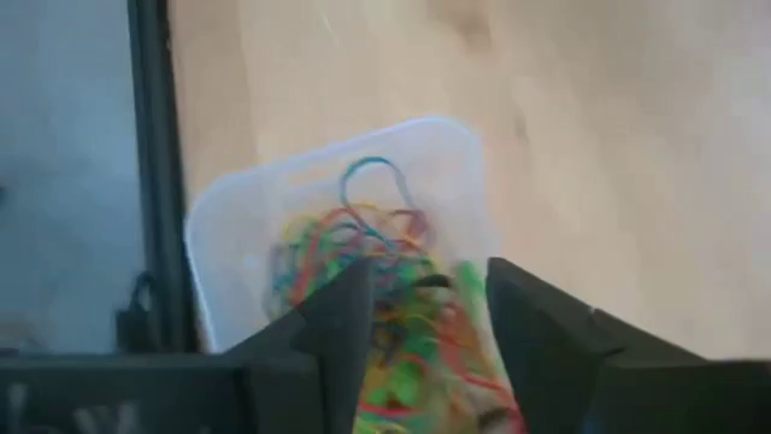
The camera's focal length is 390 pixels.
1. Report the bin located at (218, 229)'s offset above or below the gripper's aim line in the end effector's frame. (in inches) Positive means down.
1.4
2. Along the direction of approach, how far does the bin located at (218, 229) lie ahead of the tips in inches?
5.0
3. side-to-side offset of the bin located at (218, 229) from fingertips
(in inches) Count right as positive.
-4.4
